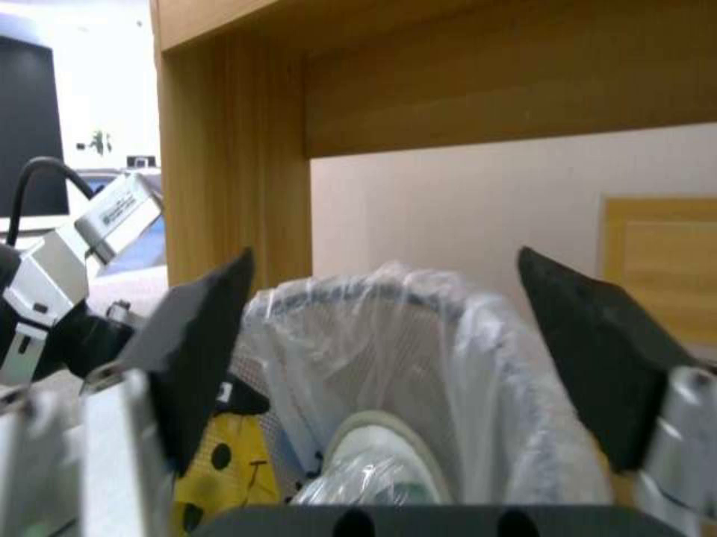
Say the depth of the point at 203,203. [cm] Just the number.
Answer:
68.0
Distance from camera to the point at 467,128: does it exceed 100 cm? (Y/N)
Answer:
N
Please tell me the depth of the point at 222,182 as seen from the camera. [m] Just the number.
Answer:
0.708
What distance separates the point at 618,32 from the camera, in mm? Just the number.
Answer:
506
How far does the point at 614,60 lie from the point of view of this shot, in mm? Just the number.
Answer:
514
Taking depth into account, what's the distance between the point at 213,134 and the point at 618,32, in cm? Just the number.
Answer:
67.0
